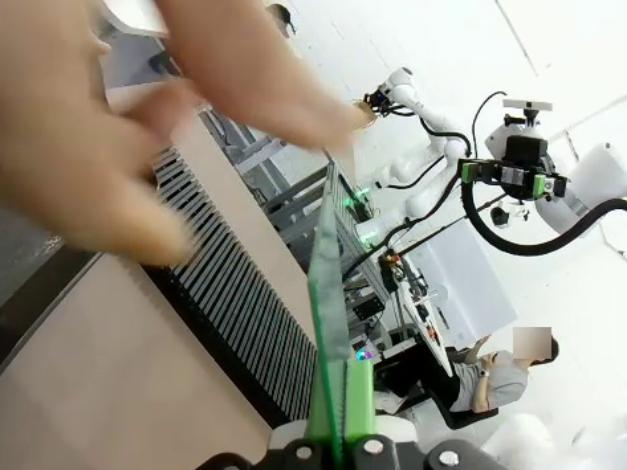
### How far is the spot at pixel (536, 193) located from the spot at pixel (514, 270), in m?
4.23 m

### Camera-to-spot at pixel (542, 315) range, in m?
3.97 m

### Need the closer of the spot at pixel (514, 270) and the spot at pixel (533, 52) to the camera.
The spot at pixel (533, 52)

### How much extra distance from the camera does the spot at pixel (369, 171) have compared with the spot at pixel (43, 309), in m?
3.17 m

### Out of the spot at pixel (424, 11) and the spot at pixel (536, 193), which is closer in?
The spot at pixel (536, 193)

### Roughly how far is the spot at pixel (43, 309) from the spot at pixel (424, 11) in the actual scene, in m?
3.92 m

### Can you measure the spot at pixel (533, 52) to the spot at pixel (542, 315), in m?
2.31 m

